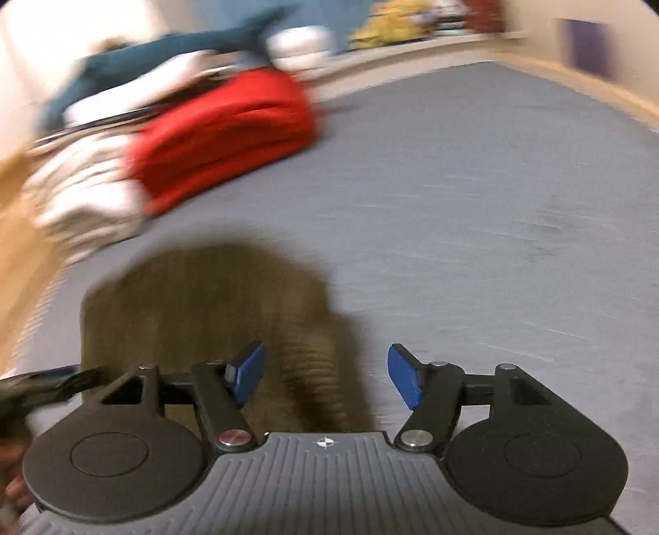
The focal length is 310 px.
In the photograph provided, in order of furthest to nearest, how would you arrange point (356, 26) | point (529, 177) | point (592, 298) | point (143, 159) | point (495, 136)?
1. point (356, 26)
2. point (143, 159)
3. point (495, 136)
4. point (529, 177)
5. point (592, 298)

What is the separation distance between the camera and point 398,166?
0.55 metres

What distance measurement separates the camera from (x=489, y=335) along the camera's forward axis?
27.1 cm

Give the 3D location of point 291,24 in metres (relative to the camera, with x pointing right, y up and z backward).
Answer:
(-0.236, 1.495, -1.316)

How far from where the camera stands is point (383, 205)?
18.69 inches

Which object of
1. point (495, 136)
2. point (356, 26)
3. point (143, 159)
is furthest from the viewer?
point (356, 26)

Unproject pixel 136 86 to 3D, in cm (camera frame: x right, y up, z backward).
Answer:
(-60.4, 60.5, -66.5)

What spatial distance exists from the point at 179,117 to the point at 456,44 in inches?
43.77

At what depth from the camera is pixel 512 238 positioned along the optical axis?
337mm

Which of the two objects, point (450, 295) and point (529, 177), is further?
point (529, 177)

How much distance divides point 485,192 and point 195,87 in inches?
31.74

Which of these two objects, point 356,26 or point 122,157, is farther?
point 356,26

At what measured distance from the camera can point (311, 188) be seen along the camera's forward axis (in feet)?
1.99

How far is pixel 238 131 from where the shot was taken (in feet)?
2.27

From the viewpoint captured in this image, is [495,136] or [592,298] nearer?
[592,298]

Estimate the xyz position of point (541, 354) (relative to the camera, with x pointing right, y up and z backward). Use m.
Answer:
(0.193, -0.067, -0.233)

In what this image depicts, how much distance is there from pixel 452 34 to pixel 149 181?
1.32 meters

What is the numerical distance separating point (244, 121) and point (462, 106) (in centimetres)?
56.6

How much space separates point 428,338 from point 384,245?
0.16 m

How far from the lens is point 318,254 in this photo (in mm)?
446

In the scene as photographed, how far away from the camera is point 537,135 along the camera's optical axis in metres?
0.47

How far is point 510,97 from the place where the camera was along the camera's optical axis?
0.64 meters

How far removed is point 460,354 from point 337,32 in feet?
6.13
